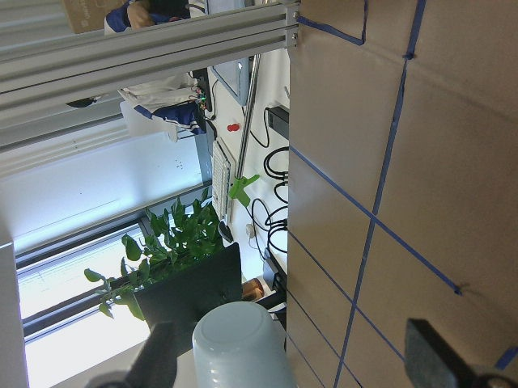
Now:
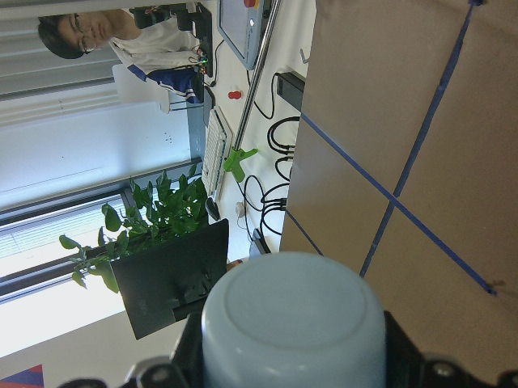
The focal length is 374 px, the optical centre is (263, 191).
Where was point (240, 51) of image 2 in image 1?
[233, 89]
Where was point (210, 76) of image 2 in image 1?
[210, 111]
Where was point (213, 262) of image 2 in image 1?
[228, 284]
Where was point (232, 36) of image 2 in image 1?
[225, 77]
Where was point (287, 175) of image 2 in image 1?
[286, 199]
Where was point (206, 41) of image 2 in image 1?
[203, 80]
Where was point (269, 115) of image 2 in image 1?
[265, 144]
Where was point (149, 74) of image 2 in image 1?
[154, 112]
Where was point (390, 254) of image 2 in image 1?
[378, 265]
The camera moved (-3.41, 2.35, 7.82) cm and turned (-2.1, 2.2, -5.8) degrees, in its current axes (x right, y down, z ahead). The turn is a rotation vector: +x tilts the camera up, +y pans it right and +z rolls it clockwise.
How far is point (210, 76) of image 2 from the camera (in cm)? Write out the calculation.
Same point in image 1: (210, 111)
Lens distortion: small
With the camera's turn undone = (210, 111) rotated by (2.1, -2.2, 5.8) degrees = (204, 90)
Disparity in y = 90 - 76 = 14 px
Pixels from centre = 90 - 191 = -101 px
Depth = (focal length * move down - pixels from centre * move ahead) / disparity = (374 * 2.35 - (-101) * 7.82) / 14 = (878.9 - (-789.82)) / 14 = 1668.72 / 14 = 119.2 cm
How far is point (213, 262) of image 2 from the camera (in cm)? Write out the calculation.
Same point in image 1: (228, 284)
Lens distortion: small
With the camera's turn undone = (228, 284) rotated by (2.1, -2.2, 5.8) degrees = (205, 265)
Disparity in x = 205 - 213 = -8 px, too small to triangulate
Depth ~ 112.3 cm
